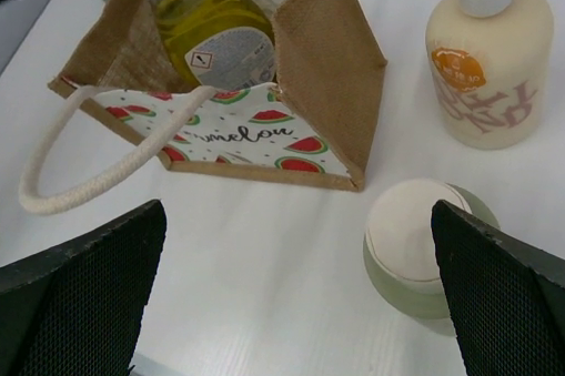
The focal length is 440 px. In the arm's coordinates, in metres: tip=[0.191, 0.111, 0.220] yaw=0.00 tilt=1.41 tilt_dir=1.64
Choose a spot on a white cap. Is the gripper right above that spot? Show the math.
White cap: pixel (400, 237)
Spot straight below the gripper: (361, 267)
Gap right in the picture ≈ 0.025 m
Gap up in the picture ≈ 0.004 m
Picture right, in the arm's axes = (cos(yaw), sin(yaw)) = (cos(0.00), sin(0.00)) = (1.000, 0.000)
Picture up, in the arm's axes = (-sin(yaw), cos(yaw)) = (0.000, 1.000)
Move = gap right · picture right + gap up · picture up = 0.025 · (1.000, 0.000) + 0.004 · (0.000, 1.000) = (0.025, 0.004) m
Target = tip + move = (0.191, 0.111) + (0.025, 0.004) = (0.216, 0.115) m
Distance to move = √(0.025² + 0.004²) = 0.025 m
Lined up (within 0.02 m)? 0.025 ≥ 0.02, so no
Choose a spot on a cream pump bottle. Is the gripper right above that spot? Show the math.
Cream pump bottle: pixel (491, 31)
Spot straight below the gripper: (361, 267)
Gap right in the picture ≈ 0.087 m
Gap up in the picture ≈ 0.126 m
Picture right, in the arm's axes = (cos(yaw), sin(yaw)) = (cos(0.00), sin(0.00)) = (1.000, 0.000)
Picture up, in the arm's axes = (-sin(yaw), cos(yaw)) = (0.000, 1.000)
Move = gap right · picture right + gap up · picture up = 0.087 · (1.000, 0.000) + 0.126 · (0.000, 1.000) = (0.087, 0.126) m
Target = tip + move = (0.191, 0.111) + (0.087, 0.126) = (0.278, 0.237) m
Distance to move = √(0.087² + 0.126²) = 0.153 m
Lined up (within 0.02 m)? 0.153 ≥ 0.02, so no
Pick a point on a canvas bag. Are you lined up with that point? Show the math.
Canvas bag: pixel (321, 131)
Spot straight below the gripper: (361, 267)
Gap right in the picture ≈ -0.026 m
Gap up in the picture ≈ 0.098 m
Picture right, in the arm's axes = (cos(yaw), sin(yaw)) = (cos(0.00), sin(0.00)) = (1.000, 0.000)
Picture up, in the arm's axes = (-sin(yaw), cos(yaw)) = (0.000, 1.000)
Move = gap right · picture right + gap up · picture up = -0.026 · (1.000, 0.000) + 0.098 · (0.000, 1.000) = (-0.026, 0.098) m
Target = tip + move = (0.191, 0.111) + (-0.026, 0.098) = (0.165, 0.209) m
Distance to move = √((-0.026)² + 0.098²) = 0.101 m
Lined up (within 0.02 m)? 0.101 ≥ 0.02, so no
